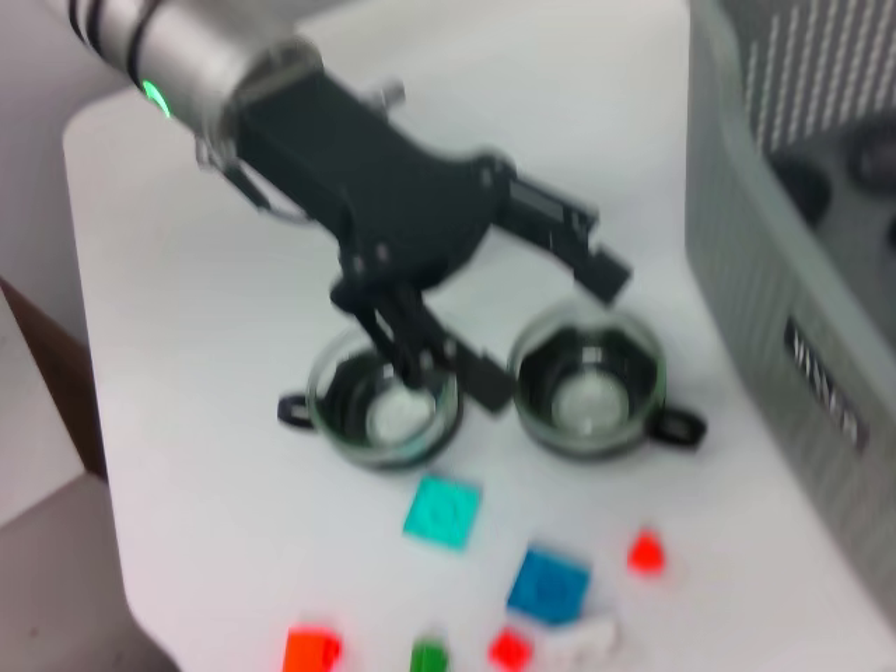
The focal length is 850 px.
<question>In a left-right flipped copy of this picture, which side would the red block at 312,647 be on relative to the blue block at 552,581, left or right?</question>
<answer>right</answer>
<question>Should I tell a person facing the camera to turn to their left from the blue block at 552,581 to find the red block at 312,647?</question>
<answer>no</answer>
